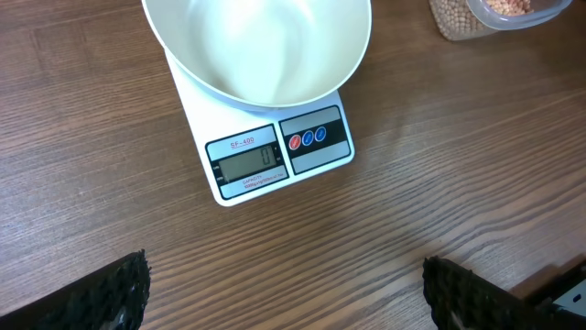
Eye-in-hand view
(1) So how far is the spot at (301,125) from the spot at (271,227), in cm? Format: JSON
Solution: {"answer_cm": 10.7}
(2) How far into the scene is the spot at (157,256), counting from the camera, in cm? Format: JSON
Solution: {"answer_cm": 26.7}
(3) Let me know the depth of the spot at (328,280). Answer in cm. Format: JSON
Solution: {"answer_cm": 31.0}
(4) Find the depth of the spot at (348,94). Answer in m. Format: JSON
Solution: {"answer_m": 0.339}
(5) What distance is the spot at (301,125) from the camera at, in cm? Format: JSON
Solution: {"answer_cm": 29.7}
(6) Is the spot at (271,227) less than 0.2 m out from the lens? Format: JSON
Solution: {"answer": false}
